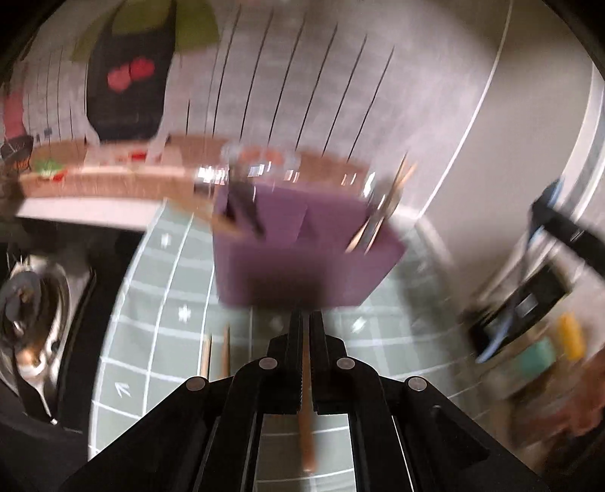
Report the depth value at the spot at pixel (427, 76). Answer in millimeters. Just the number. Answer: 226
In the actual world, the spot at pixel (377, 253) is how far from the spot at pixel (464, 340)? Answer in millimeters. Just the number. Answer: 215
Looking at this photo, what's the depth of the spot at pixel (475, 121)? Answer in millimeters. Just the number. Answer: 264
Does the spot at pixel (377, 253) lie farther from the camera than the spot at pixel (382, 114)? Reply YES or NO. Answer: NO
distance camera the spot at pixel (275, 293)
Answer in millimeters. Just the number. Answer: 231
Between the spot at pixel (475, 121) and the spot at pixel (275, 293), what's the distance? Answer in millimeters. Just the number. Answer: 418
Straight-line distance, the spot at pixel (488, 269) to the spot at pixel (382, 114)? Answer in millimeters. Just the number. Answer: 269
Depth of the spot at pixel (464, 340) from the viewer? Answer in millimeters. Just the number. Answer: 263
